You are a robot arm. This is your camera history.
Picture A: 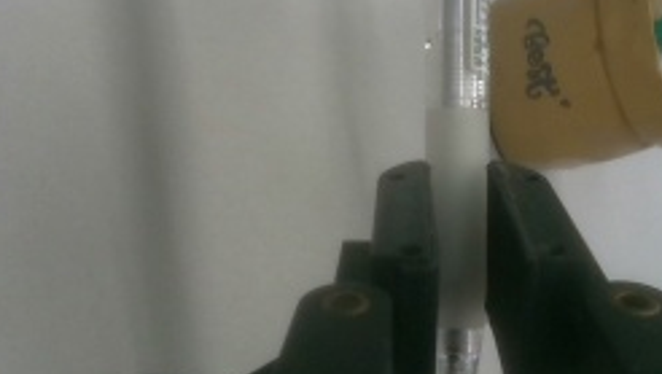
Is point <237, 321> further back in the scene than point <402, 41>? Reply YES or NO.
NO
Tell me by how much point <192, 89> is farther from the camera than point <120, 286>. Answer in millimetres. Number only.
22
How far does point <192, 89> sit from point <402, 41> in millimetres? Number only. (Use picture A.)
94
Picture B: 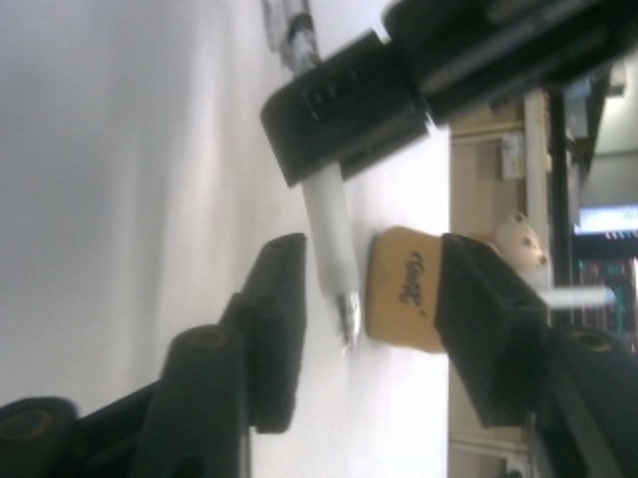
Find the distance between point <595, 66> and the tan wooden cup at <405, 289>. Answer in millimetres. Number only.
166
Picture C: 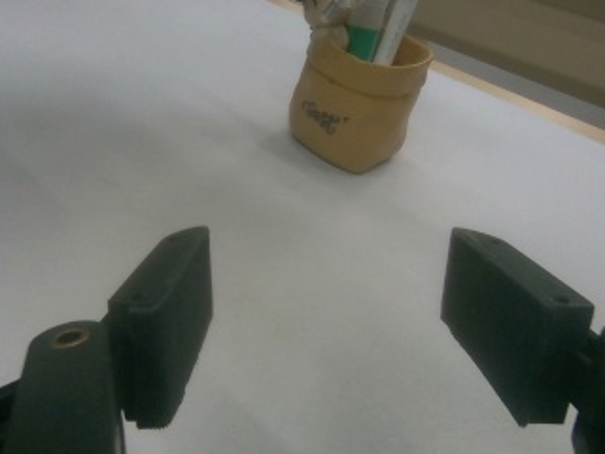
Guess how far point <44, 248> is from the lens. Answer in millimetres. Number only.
198
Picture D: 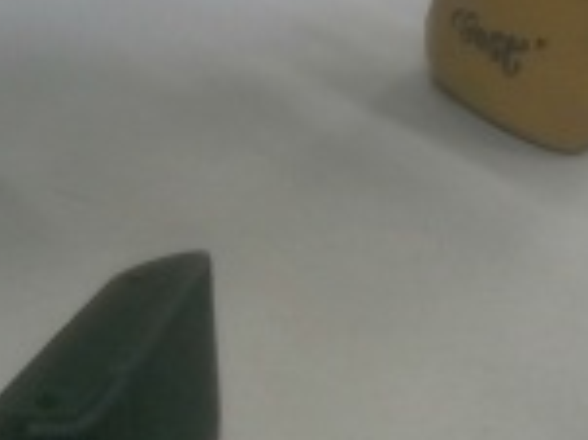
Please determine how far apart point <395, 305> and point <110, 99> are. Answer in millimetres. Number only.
134
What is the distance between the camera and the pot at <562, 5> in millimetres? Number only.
246
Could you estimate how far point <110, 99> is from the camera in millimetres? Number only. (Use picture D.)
303
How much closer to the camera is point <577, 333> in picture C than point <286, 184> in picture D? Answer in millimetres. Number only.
197
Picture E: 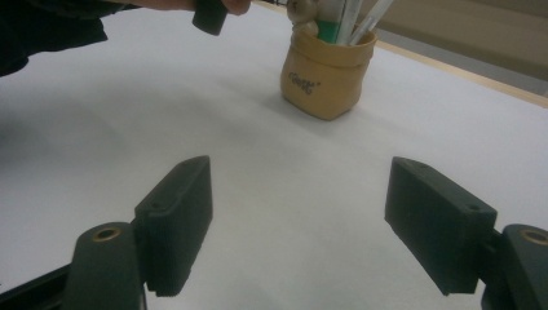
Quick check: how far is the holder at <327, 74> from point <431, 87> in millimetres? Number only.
196
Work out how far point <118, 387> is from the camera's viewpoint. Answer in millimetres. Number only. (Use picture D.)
73
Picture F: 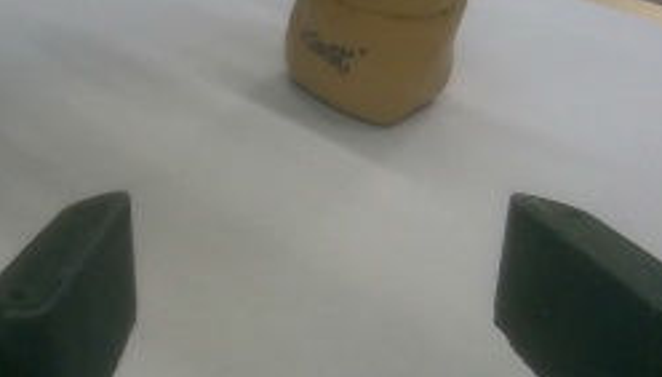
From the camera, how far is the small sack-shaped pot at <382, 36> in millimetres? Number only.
260
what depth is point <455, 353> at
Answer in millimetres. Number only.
197
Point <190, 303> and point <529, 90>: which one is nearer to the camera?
point <190, 303>
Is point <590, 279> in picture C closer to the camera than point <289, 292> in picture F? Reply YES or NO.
NO
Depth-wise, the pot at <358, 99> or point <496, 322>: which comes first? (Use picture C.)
point <496, 322>
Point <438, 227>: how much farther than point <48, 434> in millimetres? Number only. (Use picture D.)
184
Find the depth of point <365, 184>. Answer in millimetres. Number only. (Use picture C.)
282
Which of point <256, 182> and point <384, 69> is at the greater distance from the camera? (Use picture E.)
point <384, 69>
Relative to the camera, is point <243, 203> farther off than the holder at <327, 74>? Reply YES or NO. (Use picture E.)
NO
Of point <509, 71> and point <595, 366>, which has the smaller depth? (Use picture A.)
point <595, 366>
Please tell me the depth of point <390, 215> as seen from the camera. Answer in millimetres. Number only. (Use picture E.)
100
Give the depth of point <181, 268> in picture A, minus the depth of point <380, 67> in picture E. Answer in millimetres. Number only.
-251
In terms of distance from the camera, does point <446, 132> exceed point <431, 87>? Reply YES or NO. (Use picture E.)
NO
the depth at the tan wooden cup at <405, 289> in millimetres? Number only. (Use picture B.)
260
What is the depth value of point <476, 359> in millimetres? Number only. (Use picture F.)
197
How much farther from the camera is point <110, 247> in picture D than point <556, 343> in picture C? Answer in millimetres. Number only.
175
